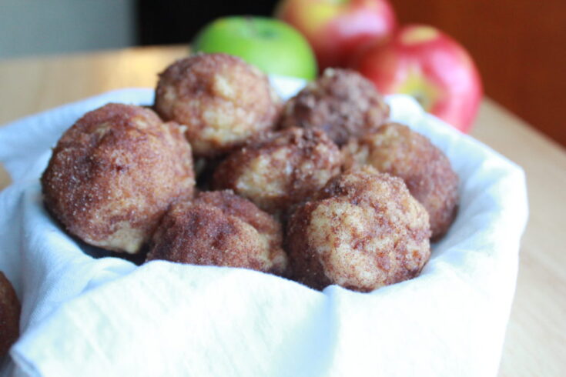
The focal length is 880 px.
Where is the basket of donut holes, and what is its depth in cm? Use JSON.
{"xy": [256, 177], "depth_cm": 34.3}
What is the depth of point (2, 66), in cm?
55.7
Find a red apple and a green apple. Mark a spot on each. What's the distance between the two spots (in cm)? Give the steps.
Red apple: pixel (426, 72), depth ≈ 51.1 cm
Green apple: pixel (259, 44), depth ≈ 51.9 cm
Gap in the image plane ≈ 9.8 cm
Depth gap = 51.9 - 51.1 = 0.8 cm
Distance = √(gap in the image plane² + depth gap²) = √(9.8² + 0.8²) = 9.8 cm
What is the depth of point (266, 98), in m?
0.366
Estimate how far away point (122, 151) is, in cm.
32.3
